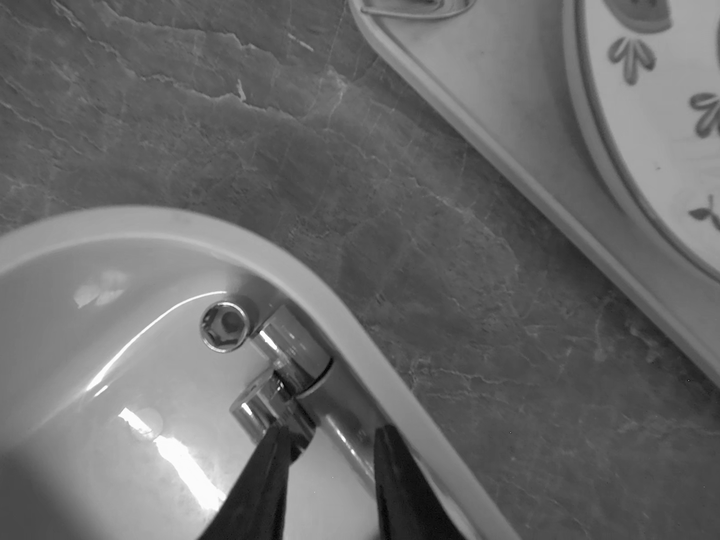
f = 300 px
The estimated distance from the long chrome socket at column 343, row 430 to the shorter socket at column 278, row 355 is 3.2 centimetres.
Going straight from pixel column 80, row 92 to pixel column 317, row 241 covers 10.4 centimetres.
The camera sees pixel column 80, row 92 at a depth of 10.4 centimetres.
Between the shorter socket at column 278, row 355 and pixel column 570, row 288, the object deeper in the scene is pixel column 570, row 288.
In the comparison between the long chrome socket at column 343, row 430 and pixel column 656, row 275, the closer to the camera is the long chrome socket at column 343, row 430.
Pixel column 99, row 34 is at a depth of 10.5 centimetres.
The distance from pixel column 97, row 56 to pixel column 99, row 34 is 0.8 centimetres.
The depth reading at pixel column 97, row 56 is 10.5 centimetres.
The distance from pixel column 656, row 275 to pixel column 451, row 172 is 9.7 centimetres.
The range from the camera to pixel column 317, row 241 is 12.1 centimetres.
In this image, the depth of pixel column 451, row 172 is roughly 13.1 centimetres.
